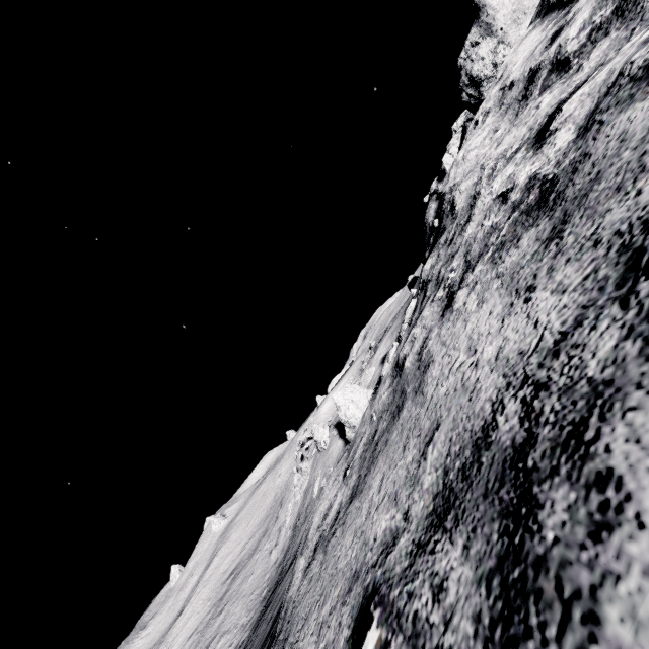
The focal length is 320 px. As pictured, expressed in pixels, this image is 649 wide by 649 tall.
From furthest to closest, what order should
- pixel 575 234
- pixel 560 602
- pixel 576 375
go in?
pixel 575 234
pixel 576 375
pixel 560 602

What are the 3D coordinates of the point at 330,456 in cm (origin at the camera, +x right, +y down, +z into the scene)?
(45, 1060, 2598)

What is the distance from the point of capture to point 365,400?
21500 mm

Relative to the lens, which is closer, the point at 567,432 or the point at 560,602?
the point at 560,602

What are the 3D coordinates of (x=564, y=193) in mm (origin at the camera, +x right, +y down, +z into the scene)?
(1510, -827, 2043)

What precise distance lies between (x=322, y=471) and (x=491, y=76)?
84.3 feet

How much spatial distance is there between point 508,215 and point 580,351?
201cm

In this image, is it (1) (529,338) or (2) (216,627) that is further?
(2) (216,627)

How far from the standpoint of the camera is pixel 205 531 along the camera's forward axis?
7019 centimetres

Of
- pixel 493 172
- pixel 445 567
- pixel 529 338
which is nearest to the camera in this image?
pixel 445 567

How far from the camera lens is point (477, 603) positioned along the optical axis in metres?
1.02

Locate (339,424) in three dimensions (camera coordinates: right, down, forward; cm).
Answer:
(127, 865, 2809)

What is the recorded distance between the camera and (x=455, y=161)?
557 cm

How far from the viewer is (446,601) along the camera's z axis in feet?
3.82

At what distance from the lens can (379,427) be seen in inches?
134

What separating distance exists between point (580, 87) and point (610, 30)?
0.88m

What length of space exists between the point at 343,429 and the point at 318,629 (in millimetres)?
25647

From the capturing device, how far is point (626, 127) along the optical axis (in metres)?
1.72

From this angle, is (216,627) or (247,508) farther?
(247,508)

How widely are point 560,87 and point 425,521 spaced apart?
175 inches

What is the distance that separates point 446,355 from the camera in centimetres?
249

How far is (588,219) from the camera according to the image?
160 cm

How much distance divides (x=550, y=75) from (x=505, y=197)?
2236 millimetres
